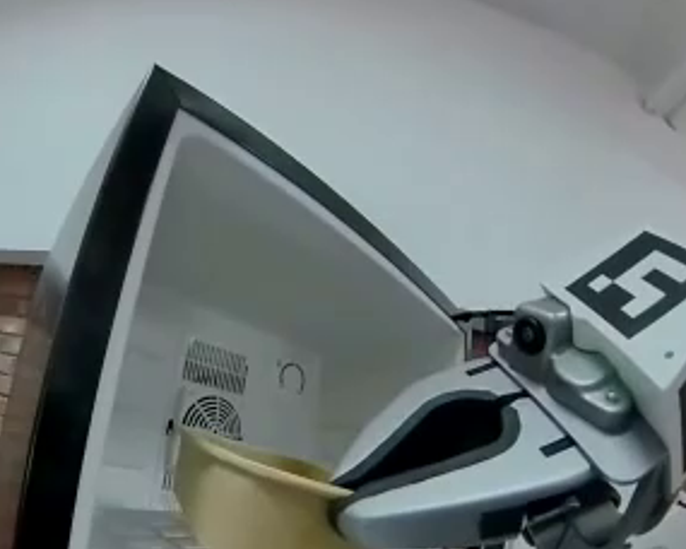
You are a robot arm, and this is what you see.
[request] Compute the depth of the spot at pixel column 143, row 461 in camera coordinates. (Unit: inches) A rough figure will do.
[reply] I'd say 11 inches.
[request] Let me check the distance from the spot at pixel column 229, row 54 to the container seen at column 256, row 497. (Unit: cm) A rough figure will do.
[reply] It's about 132 centimeters.
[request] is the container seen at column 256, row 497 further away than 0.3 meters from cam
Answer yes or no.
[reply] No
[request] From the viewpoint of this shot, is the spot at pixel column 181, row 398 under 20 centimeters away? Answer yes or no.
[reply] No
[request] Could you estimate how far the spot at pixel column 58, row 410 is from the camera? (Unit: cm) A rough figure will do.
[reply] 10 centimeters.
